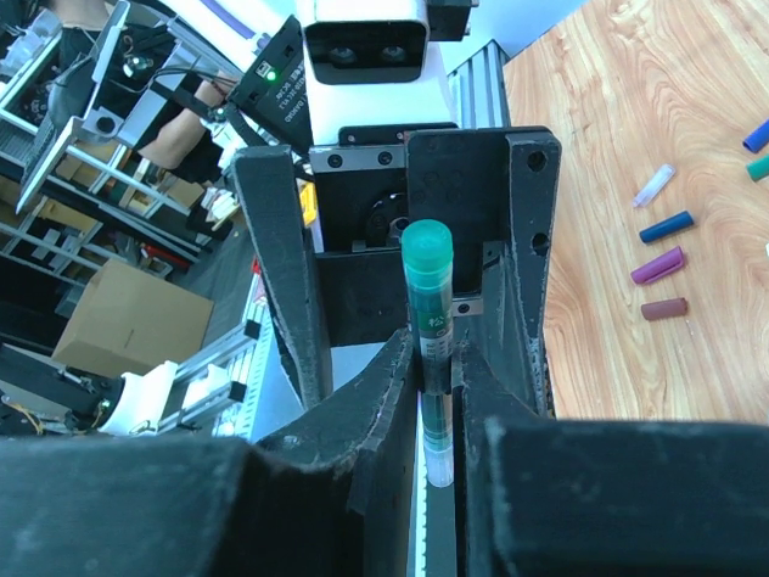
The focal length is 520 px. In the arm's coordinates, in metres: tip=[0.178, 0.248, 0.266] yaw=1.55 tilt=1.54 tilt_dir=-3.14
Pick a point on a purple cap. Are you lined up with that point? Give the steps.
Purple cap: pixel (668, 263)
Spot straight below the gripper: (720, 514)
Gap right in the image ≈ 0.016 m, ignoring height (the point only appears left of the landing spot because of the viewpoint)
Gap up in the image ≈ 0.175 m
Image right, in the arm's axes = (cos(yaw), sin(yaw)) = (cos(1.55), sin(1.55)) = (0.021, 1.000)
Image up, in the arm's axes = (-sin(yaw), cos(yaw)) = (-1.000, 0.021)
Move = gap right * image right + gap up * image up = 0.016 * (0.021, 1.000) + 0.175 * (-1.000, 0.021) = (-0.175, 0.020) m
Goal = tip + move = (0.178, 0.248) + (-0.175, 0.020) = (0.003, 0.268) m
Distance to move = sqrt((-0.175)^2 + 0.020^2) = 0.176 m
Lined up (within 0.02 m)? 0.176 >= 0.02, so no
